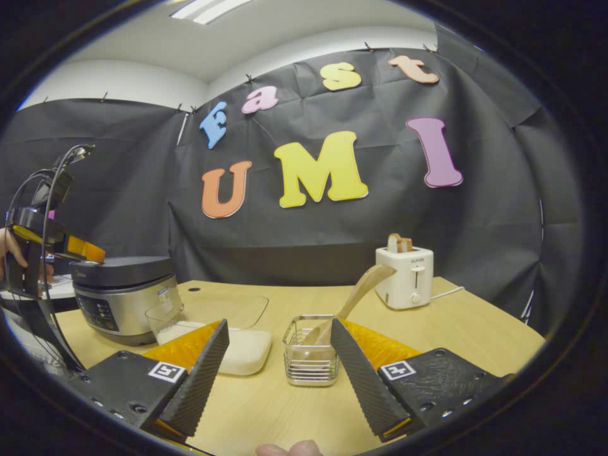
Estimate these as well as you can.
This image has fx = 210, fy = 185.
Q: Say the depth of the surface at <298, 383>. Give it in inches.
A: 8.1 in
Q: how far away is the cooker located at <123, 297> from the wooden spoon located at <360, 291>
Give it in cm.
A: 37.4 cm
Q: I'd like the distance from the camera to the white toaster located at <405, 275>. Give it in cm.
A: 44.4 cm
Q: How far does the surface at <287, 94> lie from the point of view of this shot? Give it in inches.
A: 34.6 in
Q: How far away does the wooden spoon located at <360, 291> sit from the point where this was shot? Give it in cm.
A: 22.8 cm
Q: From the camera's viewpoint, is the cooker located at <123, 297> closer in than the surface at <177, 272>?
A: yes
